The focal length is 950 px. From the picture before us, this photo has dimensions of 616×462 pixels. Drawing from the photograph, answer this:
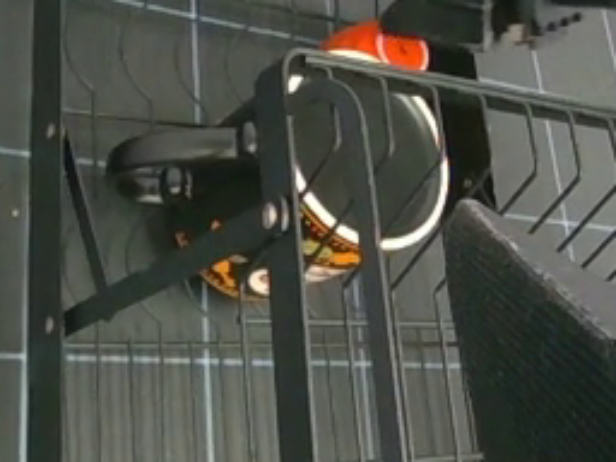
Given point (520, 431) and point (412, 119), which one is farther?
point (412, 119)

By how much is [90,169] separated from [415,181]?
7.10 inches

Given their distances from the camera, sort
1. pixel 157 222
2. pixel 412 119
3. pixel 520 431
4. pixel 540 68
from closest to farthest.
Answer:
pixel 520 431
pixel 412 119
pixel 157 222
pixel 540 68

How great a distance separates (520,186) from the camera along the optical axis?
0.71 metres

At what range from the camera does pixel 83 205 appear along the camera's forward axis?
0.43 meters

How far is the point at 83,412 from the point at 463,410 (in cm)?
25.8

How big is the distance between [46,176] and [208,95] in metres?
0.15

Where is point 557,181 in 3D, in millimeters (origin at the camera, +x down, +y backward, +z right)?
(-40, -745, 191)

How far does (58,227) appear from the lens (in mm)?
434

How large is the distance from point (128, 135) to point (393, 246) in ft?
0.59

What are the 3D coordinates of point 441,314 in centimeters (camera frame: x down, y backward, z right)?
(5.3, -63.9, 8.7)

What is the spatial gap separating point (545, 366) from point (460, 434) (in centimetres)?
53.1

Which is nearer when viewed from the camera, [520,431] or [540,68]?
[520,431]

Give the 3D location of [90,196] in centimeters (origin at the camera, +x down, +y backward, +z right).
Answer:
(-1.9, -51.6, -12.0)

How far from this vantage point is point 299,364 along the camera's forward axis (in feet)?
0.92

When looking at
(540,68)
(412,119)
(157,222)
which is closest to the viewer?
(412,119)

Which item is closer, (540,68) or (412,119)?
(412,119)

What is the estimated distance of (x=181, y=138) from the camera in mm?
445

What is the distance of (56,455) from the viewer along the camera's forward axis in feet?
1.36

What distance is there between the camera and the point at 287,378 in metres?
0.28

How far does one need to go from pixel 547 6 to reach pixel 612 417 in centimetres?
44.0

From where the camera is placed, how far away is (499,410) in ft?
0.42

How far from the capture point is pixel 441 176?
0.48m
